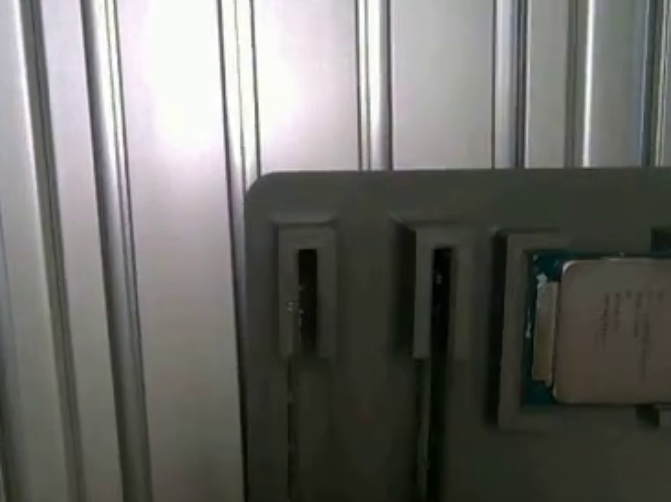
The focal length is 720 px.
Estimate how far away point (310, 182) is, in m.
0.211
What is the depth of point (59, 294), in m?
0.226
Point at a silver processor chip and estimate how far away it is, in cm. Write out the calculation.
Pixel: (620, 334)
Edges: (617, 259), (617, 403)
Size in the image = 403 - 259 = 144 px
Physical size: about 4.2 cm
Distance = focal length * physical size / size in the image = 720 * 4.2 / 144 = 21.0 cm
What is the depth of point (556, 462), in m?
0.223
